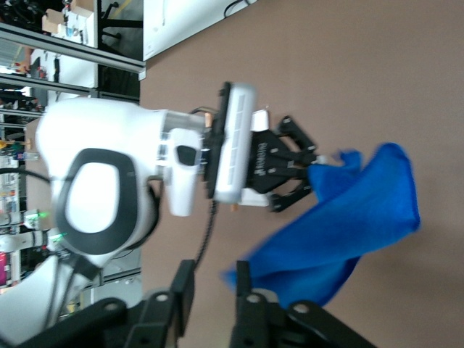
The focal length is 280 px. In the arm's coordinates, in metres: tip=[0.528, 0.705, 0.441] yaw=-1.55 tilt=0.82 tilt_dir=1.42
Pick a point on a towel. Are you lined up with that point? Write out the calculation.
Towel: at (366, 209)
Going straight down, the gripper lands at: (285, 253)
Error right in the picture ≈ 0.030 m
Error up in the picture ≈ 0.027 m
Picture right, in the arm's axes = (cos(yaw), sin(yaw)) = (cos(-1.55), sin(-1.55)) = (0.021, -1.000)
Picture up, in the arm's axes = (-sin(yaw), cos(yaw)) = (1.000, 0.021)
Move = error right × picture right + error up × picture up = 0.030 × (0.021, -1.000) + 0.027 × (1.000, 0.021) = (0.028, -0.029) m
New position = tip + move = (0.528, 0.705) + (0.028, -0.029) = (0.556, 0.676) m
Length of the move = √(0.028² + (-0.029)²) = 0.040 m
Lined up (within 0.02 m)? 0.040 ≥ 0.02, so no
